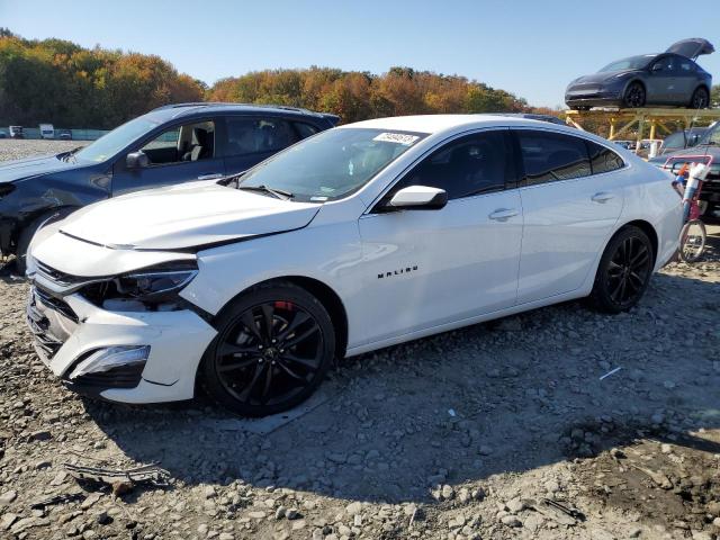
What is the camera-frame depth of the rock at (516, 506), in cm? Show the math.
Edges: (505, 505), (527, 505)
Real span across the view ≈ 9.8 cm
Span in the image = 527 - 505 = 22 px
Focal length ≈ 580 px
Distance from the camera = focal length × real span / span in the image = 580 × 9.8 / 22 = 258.4 cm
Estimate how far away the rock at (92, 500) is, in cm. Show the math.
Edges: (98, 492), (82, 509)
Real span across the view ≈ 10.4 cm
Span in the image = √((98 - 82)² + (509 - 492)²) = 23 px
Distance from the camera = focal length × real span / span in the image = 580 × 10.4 / 23 = 262.3 cm
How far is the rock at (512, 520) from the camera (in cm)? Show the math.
Edges: (500, 519), (522, 522)
Real span across the view ≈ 9.7 cm
Span in the image = √((522 - 500)² + (522 - 519)²) = 22 px
Distance from the camera = focal length × real span / span in the image = 580 × 9.7 / 22 = 255.7 cm
